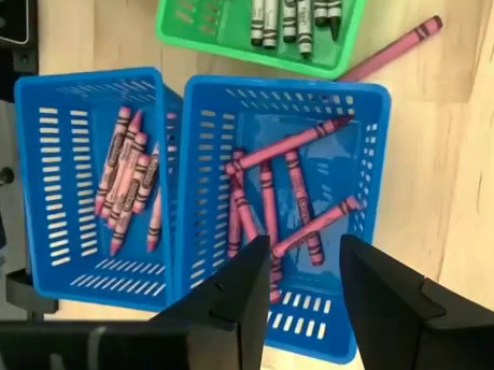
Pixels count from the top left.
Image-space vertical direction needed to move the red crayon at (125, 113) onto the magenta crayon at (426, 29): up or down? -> up
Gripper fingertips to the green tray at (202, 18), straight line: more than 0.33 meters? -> No
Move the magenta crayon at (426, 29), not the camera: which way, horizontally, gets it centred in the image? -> left
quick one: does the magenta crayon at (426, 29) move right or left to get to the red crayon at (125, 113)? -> left
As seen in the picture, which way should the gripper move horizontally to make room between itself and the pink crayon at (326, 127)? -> left
